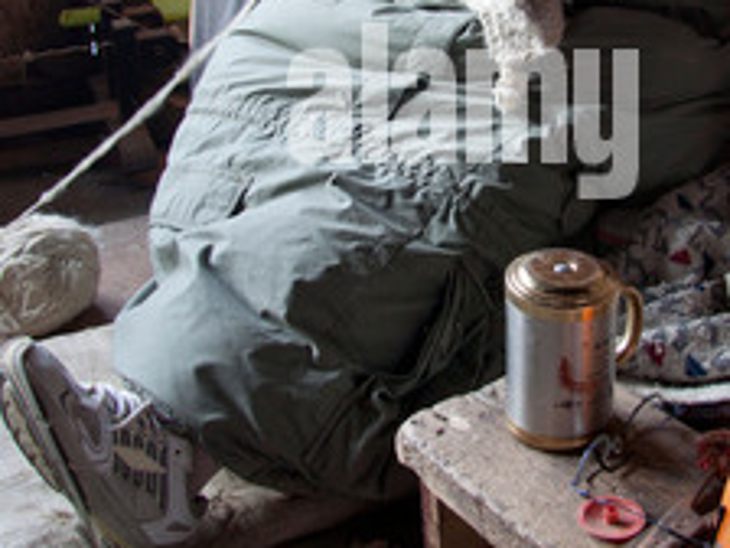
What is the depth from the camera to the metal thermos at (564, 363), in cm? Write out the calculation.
Edges: (568, 248), (568, 453)
Real size across the line of sight ≈ 19.5 cm
Apparent size = 453 − 248 = 205 px
Focal length ≈ 1170 px
Distance = focal length × real size ÷ apparent size = 1170 × 19.5 ÷ 205 = 111.3 cm
